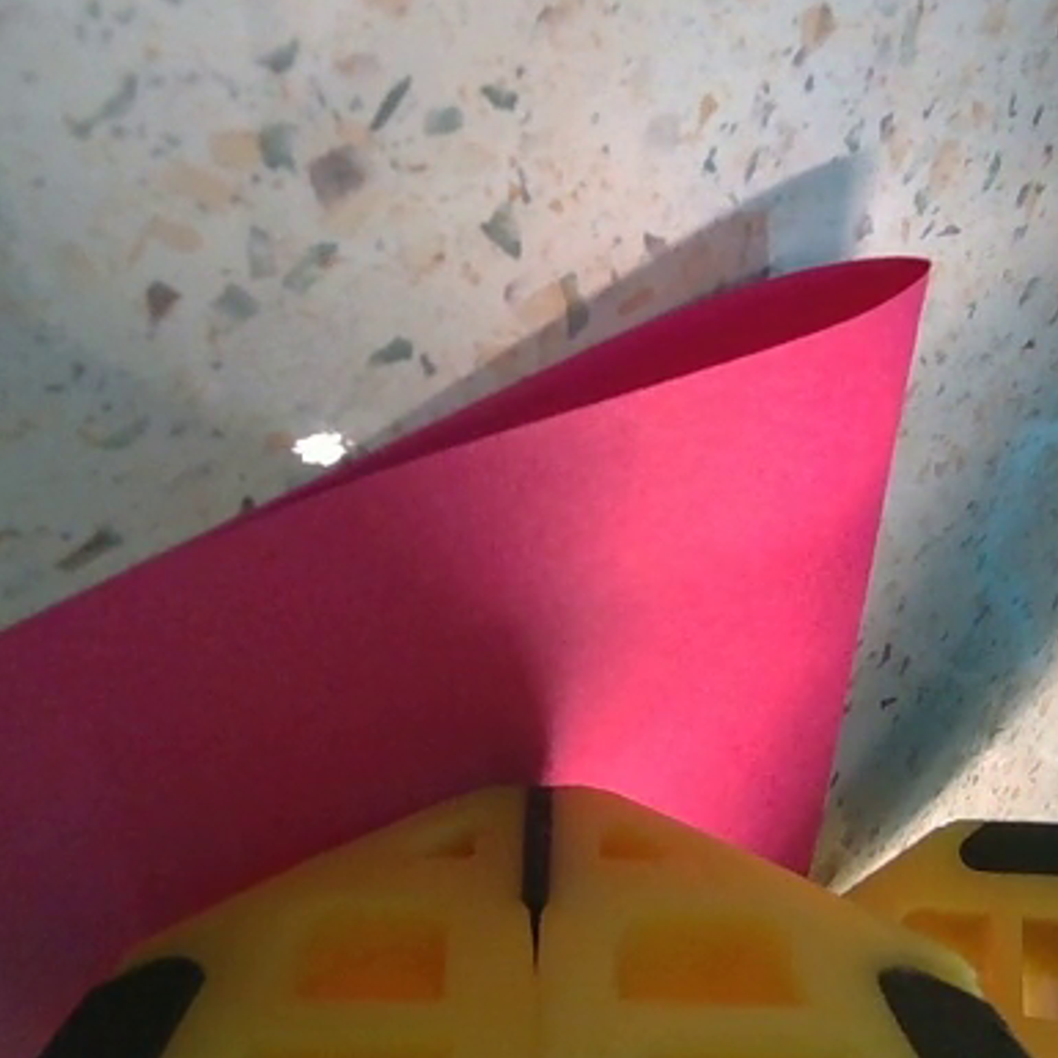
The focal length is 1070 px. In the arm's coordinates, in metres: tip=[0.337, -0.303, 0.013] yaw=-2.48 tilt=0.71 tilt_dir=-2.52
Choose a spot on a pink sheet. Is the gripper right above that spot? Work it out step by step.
Pink sheet: at (597, 578)
Spot straight below the gripper: (517, 827)
Error right in the picture ≈ 0.004 m
Error up in the picture ≈ 0.027 m
Picture right, in the arm's axes = (cos(yaw), sin(yaw)) = (cos(-2.48), sin(-2.48)) = (-0.789, -0.614)
Picture up, in the arm's axes = (-sin(yaw), cos(yaw)) = (0.614, -0.789)
Move = error right × picture right + error up × picture up = 0.004 × (-0.789, -0.614) + 0.027 × (0.614, -0.789) = (0.013, -0.024) m
Target = tip + move = (0.337, -0.303) + (0.013, -0.024) = (0.350, -0.327) m
Distance to move = √(0.013² + (-0.024)²) = 0.027 m
Lined up (within 0.02 m)? 0.027 ≥ 0.02, so no
